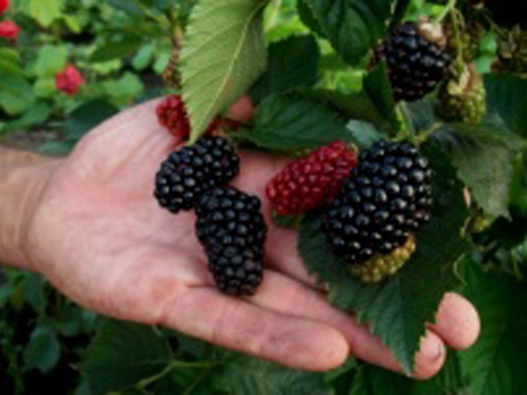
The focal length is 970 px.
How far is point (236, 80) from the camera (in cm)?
34.1
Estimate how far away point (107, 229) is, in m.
0.431
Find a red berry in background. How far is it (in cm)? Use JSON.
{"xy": [311, 180], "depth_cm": 35.3}
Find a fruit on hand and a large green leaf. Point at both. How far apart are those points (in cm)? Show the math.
Fruit on hand: at (380, 203), depth ~ 32.9 cm
Large green leaf: at (411, 283), depth ~ 33.9 cm
Gap in the image plane ~ 3.1 cm
Depth gap = 33.9 - 32.9 = 1.0 cm
Distance = sqrt(gap in the image plane**2 + depth gap**2) = sqrt(3.1**2 + 1.0**2) = 3.3 cm
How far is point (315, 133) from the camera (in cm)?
36.8
